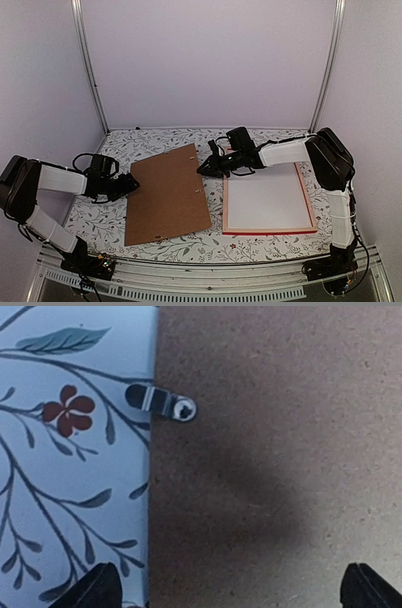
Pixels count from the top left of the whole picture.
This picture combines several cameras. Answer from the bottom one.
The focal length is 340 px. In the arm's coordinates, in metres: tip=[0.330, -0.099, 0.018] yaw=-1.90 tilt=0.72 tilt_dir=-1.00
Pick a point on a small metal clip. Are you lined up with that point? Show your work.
Small metal clip: at (161, 402)
Spot straight below the gripper: (208, 566)
Offset right in the image ≈ -0.016 m
Offset up in the image ≈ 0.057 m
Image right, in the arm's axes = (cos(yaw), sin(yaw)) = (cos(-1.90), sin(-1.90)) = (-0.323, -0.946)
Image up, in the arm's axes = (-sin(yaw), cos(yaw)) = (0.946, -0.323)
Move = offset right × image right + offset up × image up = -0.016 × (-0.323, -0.946) + 0.057 × (0.946, -0.323) = (0.059, -0.003) m
Goal = tip + move = (0.330, -0.099) + (0.059, -0.003) = (0.389, -0.102) m
Distance to move = √(0.059² + (-0.003)²) = 0.059 m
Lined up (within 0.02 m)? 0.059 ≥ 0.02, so no
